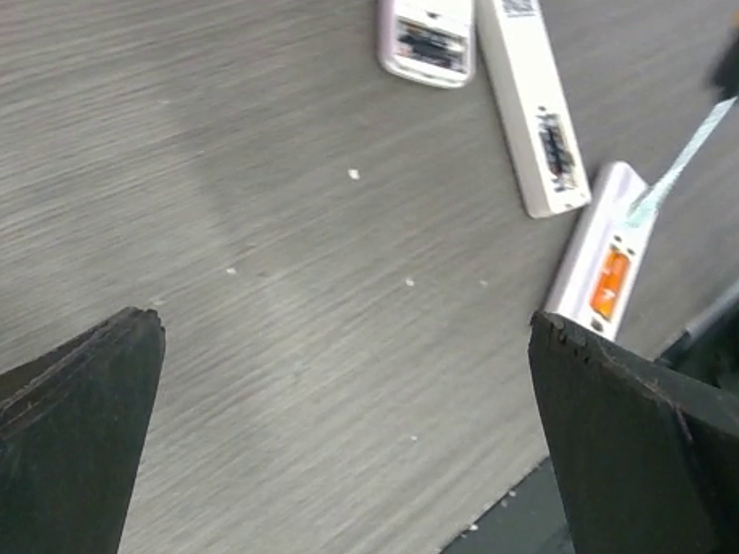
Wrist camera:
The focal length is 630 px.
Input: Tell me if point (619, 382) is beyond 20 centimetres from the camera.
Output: No.
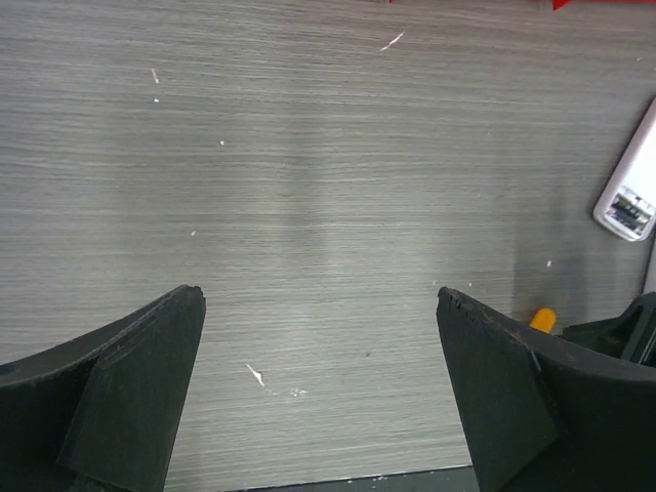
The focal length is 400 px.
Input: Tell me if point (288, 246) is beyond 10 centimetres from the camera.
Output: Yes.
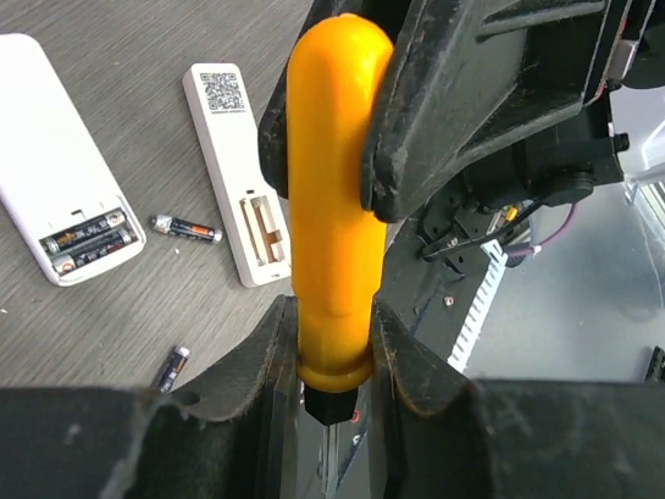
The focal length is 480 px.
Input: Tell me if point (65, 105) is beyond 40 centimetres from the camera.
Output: No.
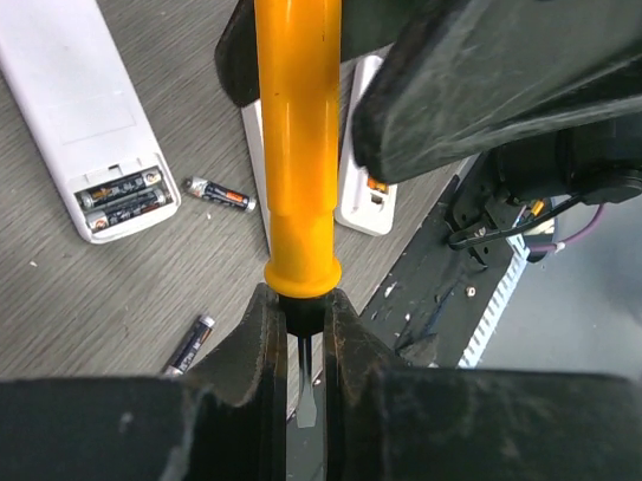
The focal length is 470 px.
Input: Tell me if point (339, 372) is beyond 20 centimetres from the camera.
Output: No.
